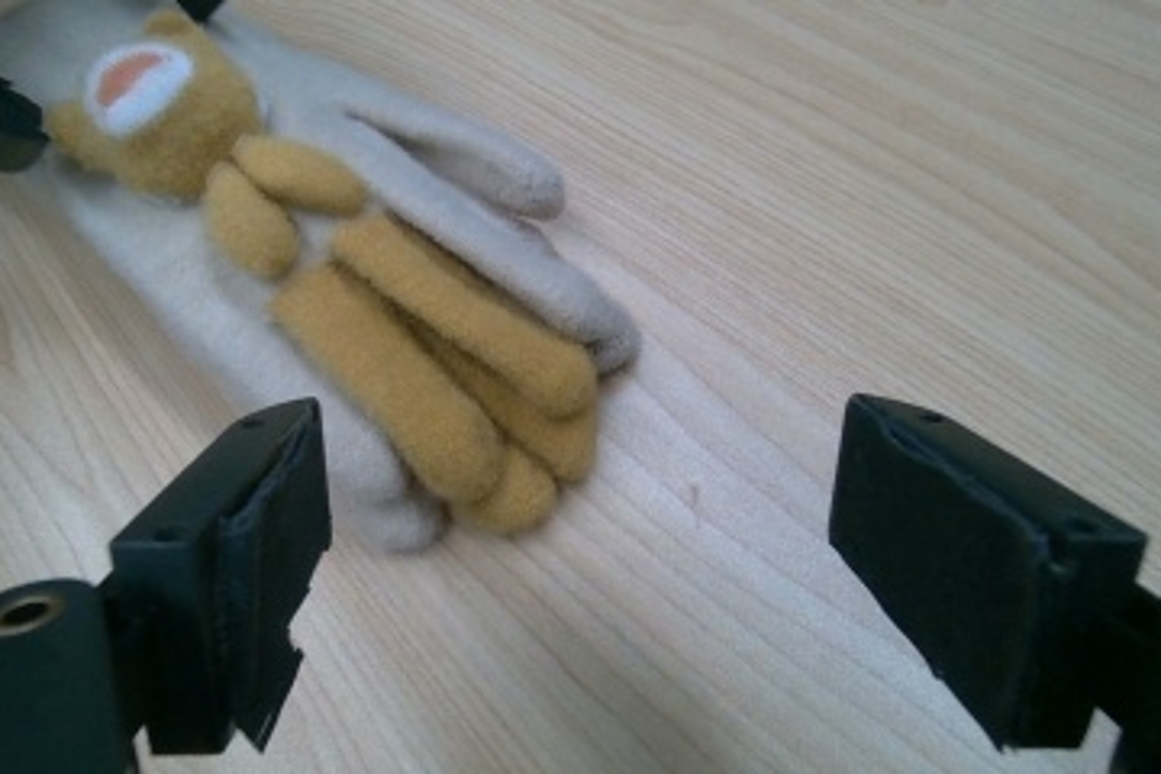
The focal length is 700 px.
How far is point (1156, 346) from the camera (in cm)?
17.0
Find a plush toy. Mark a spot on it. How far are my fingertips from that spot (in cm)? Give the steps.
Where the fingertips would meet: pixel (573, 427), depth ≈ 11.2 cm
Plush toy: pixel (459, 330), depth ≈ 15.0 cm
Forward = object depth - fingertip depth = 15.0 - 11.2 = 3.8 cm
Right of the fingertips ≈ -2.1 cm
Down from the fingertips ≈ -1.8 cm
Distance = √(forward² + right² + down²) = √(3.8² + (-2.1)² + (-1.8)²) = 4.7 cm
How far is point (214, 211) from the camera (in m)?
0.154
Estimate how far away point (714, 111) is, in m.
0.222
